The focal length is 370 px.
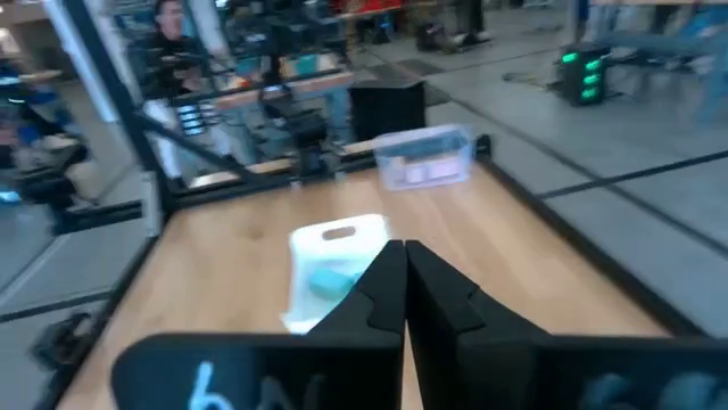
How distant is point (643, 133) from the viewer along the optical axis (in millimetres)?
2880

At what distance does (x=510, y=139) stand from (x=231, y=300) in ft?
10.149

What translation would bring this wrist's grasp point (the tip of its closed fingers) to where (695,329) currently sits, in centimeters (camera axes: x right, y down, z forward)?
(34.6, 11.5, 27.9)

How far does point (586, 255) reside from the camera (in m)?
0.525

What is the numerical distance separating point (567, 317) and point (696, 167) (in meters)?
2.692

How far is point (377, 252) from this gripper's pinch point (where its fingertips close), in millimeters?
491

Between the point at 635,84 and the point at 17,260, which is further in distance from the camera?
the point at 635,84

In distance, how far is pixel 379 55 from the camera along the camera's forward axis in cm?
597.6

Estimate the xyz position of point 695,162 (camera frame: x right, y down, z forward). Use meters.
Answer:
(2.191, -0.280, 2.383)

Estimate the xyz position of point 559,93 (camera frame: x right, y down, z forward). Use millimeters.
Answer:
(2129, -1203, 3946)

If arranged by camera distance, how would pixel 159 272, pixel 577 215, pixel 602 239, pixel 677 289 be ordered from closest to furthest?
pixel 159 272
pixel 677 289
pixel 602 239
pixel 577 215

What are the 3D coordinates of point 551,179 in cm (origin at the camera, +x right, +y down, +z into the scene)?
(130.2, -17.6, 252.2)

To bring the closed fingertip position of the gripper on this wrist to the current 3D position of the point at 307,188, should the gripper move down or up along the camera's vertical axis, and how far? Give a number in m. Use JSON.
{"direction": "up", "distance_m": 0.058}

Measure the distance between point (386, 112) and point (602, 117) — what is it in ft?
6.549

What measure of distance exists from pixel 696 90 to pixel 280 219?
14.393 feet

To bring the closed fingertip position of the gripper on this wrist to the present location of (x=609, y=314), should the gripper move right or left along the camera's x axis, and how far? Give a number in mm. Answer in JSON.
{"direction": "right", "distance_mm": 287}

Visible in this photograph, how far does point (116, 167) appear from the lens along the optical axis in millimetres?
3527

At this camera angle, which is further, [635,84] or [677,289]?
[635,84]

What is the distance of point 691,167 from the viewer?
91.95 inches

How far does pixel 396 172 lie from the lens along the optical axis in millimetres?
799

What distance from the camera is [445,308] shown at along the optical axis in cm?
6.8

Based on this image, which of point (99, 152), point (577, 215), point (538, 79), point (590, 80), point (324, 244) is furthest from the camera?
point (538, 79)

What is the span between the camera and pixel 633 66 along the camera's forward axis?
3.813 meters

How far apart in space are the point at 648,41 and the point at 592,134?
4.432 feet

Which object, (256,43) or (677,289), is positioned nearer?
(256,43)

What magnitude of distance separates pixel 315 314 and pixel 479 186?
1.433 ft

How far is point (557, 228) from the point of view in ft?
1.922
